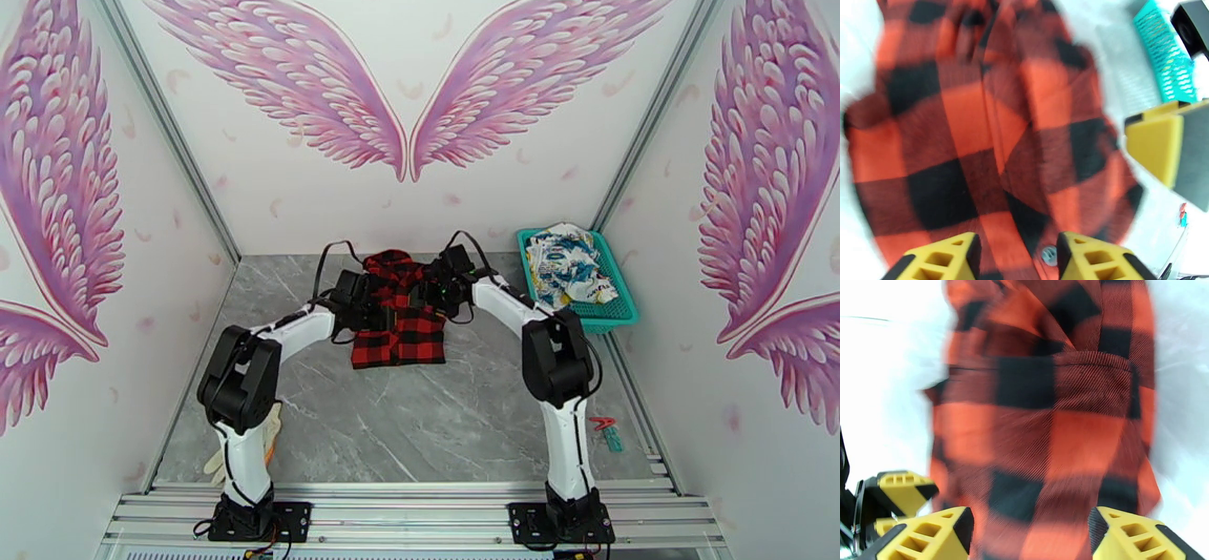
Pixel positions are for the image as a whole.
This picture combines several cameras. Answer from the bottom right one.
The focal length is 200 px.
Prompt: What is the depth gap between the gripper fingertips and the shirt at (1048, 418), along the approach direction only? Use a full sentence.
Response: The gripper's remaining advance to be level with the shirt at (1048, 418) is 0.048 m.

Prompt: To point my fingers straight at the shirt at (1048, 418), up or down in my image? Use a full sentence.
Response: To point straight at the shirt at (1048, 418), the robot's hand shifts in its camera picture up.

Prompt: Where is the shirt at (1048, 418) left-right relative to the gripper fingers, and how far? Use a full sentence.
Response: The off-center distance of the shirt at (1048, 418) from the gripper centerline is 0.009 m right.

